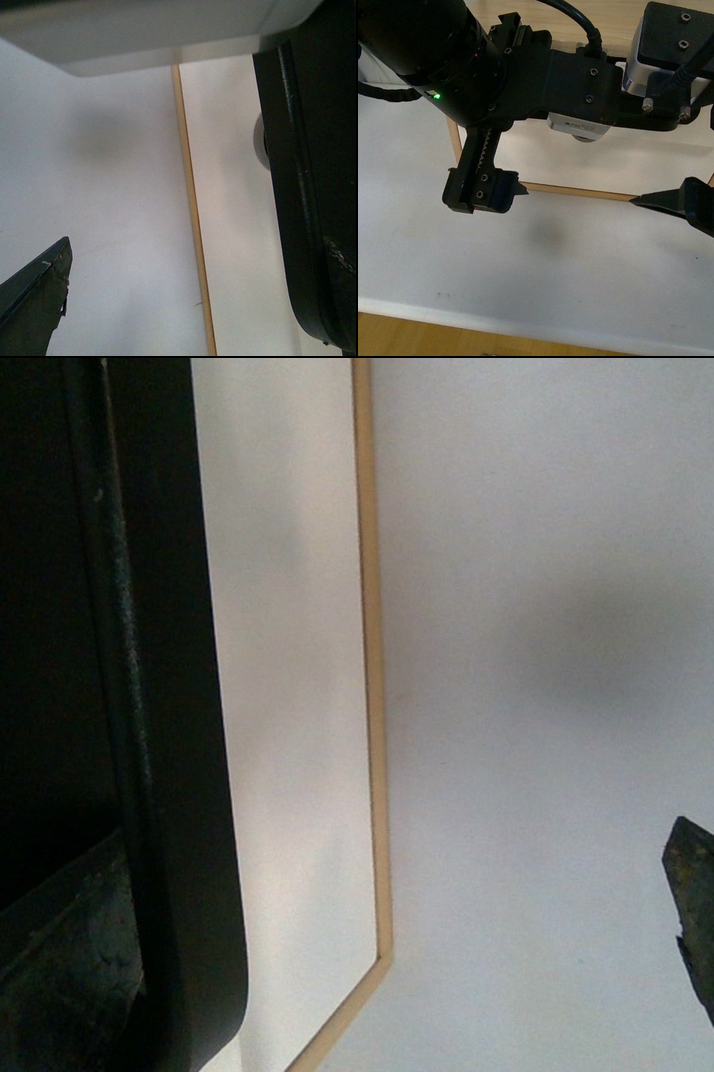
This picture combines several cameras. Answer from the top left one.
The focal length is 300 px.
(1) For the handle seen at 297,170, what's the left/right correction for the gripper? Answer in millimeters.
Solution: Right: 35 mm.
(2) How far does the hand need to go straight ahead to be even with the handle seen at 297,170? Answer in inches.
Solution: 0.3 in.
